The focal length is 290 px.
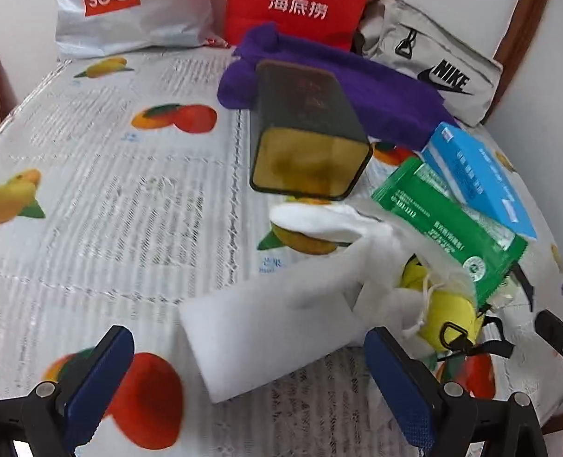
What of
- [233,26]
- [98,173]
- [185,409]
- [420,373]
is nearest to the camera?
[420,373]

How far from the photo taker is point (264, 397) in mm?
131

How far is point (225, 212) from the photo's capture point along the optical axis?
0.20m

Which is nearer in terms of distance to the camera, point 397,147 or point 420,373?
point 420,373

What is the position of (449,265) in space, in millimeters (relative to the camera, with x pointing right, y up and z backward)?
(94, -19, -138)

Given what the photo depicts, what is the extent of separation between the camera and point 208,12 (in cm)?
34.6

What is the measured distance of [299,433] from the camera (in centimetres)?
12.3

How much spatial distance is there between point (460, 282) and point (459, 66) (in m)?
0.51

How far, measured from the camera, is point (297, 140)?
178 mm

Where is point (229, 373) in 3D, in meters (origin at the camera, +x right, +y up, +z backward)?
(-0.023, -0.067, -0.118)

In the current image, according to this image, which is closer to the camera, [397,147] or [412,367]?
[412,367]

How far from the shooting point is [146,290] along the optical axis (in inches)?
5.82

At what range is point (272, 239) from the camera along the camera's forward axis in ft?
0.63

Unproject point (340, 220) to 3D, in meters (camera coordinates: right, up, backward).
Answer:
(0.036, 0.005, -0.170)

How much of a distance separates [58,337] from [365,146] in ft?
0.74

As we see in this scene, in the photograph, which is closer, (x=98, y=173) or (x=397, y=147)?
(x=98, y=173)

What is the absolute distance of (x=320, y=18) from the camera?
381 millimetres

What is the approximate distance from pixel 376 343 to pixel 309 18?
48.4cm

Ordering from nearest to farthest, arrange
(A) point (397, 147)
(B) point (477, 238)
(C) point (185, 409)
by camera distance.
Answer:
(C) point (185, 409)
(B) point (477, 238)
(A) point (397, 147)

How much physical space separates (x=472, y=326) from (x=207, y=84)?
13.55 inches

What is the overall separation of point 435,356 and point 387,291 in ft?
0.23

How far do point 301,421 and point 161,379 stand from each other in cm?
7.8

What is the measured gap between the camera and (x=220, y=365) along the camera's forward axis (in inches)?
4.67
